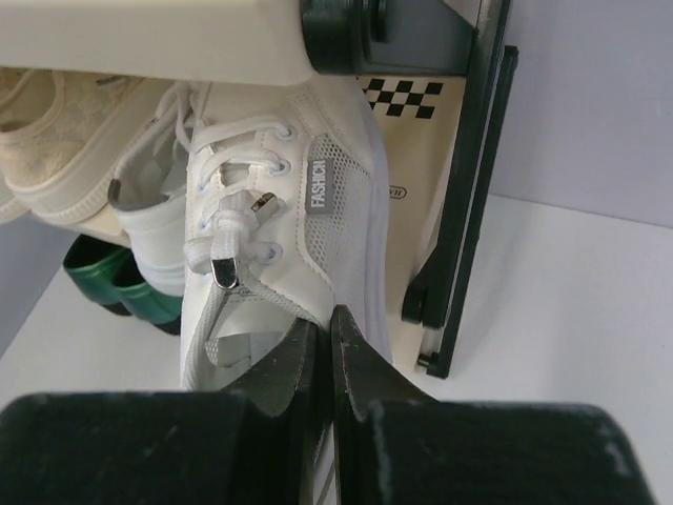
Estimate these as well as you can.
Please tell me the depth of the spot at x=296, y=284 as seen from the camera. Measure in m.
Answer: 0.13 m
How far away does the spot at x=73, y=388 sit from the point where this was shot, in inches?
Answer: 22 in
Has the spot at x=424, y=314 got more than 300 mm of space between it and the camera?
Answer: No
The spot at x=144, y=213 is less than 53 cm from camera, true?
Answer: Yes
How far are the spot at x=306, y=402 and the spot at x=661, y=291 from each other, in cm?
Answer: 50 cm
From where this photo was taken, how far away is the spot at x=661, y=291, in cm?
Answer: 43 cm
